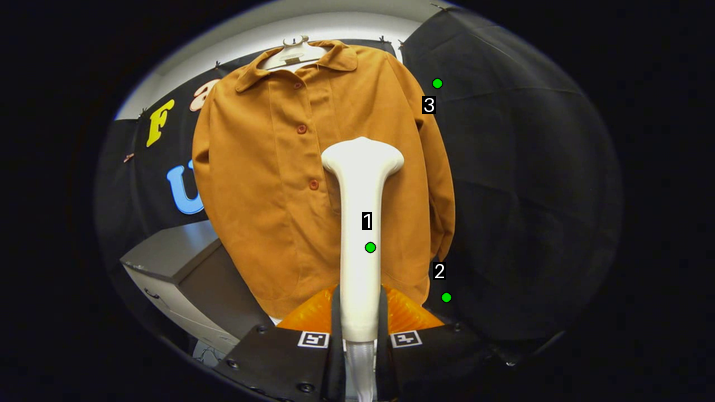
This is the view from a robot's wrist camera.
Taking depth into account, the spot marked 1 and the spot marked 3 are 86cm apart.
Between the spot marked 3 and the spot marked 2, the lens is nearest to the spot marked 3.
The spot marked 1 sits 13cm from the camera.
